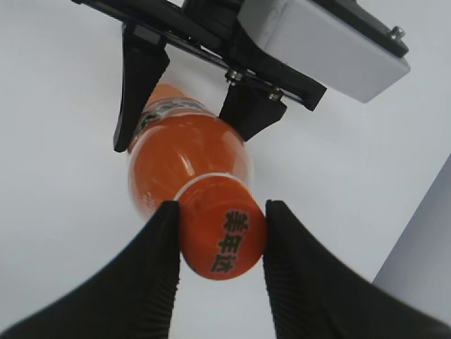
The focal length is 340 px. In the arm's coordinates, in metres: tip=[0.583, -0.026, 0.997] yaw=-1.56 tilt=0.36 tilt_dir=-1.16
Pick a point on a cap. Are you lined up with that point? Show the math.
Cap: pixel (224, 239)
Where the gripper would land: (223, 229)
Gap right in the picture ≈ -0.004 m
Gap up in the picture ≈ 0.003 m
Picture right, in the arm's axes = (cos(yaw), sin(yaw)) = (cos(-1.56), sin(-1.56)) = (0.011, -1.000)
Picture up, in the arm's axes = (-sin(yaw), cos(yaw)) = (1.000, 0.011)
Move = gap right × picture right + gap up × picture up = -0.004 × (0.011, -1.000) + 0.003 × (1.000, 0.011) = (0.003, 0.004) m
New position = tip + move = (0.583, -0.026) + (0.003, 0.004) = (0.586, -0.022) m
Distance to move = √(0.003² + 0.004²) = 0.005 m
Lined up (within 0.02 m)? 0.005 < 0.02, so yes
